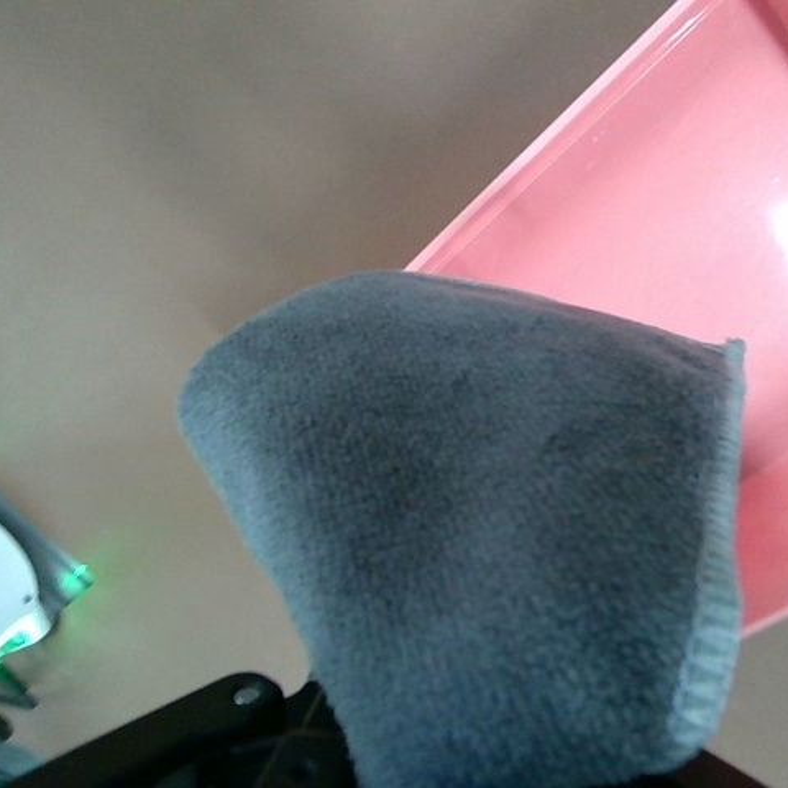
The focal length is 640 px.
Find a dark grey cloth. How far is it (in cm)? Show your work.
Location: (475, 476)
Opposite edges: (240, 530), (733, 530)
Apparent span = 733 - 240 = 493 px
Actual span ≈ 10.7 cm
Distance = focal length * actual span / apparent span = 640 * 10.7 / 493 = 13.9 cm
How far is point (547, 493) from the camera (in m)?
0.130
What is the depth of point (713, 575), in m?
0.115
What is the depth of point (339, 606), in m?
0.119
